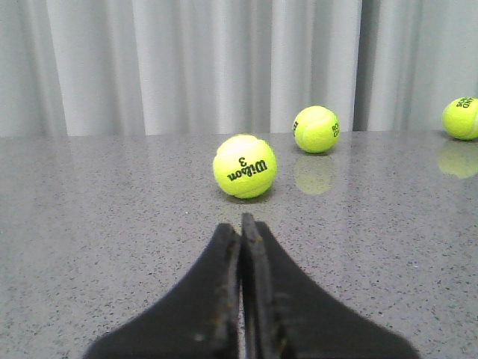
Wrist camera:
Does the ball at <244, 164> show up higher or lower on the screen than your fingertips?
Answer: The ball at <244, 164> is higher in the shot.
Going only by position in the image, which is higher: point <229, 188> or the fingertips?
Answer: Point <229, 188> is higher in the image.
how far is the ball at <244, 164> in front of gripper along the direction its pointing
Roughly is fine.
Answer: Still 24 cm.
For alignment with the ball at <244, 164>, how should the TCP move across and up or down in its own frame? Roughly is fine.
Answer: Move the gripper 1 cm to the right and 5 cm down.
